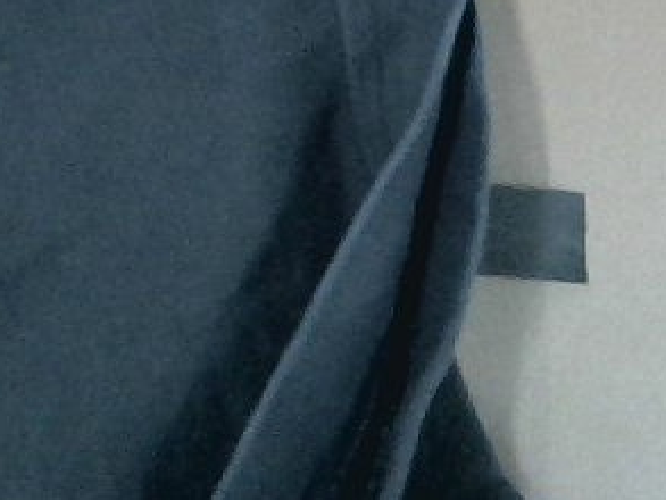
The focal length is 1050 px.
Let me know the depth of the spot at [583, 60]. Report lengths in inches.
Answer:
~7.4 inches.
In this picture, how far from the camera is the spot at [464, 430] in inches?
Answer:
~6.8 inches.
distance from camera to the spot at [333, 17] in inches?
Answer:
~7.2 inches.
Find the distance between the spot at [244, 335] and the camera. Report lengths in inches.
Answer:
~7.0 inches.
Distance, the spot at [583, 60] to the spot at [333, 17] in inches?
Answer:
~1.8 inches.
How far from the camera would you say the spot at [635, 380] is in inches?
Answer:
~7.0 inches.
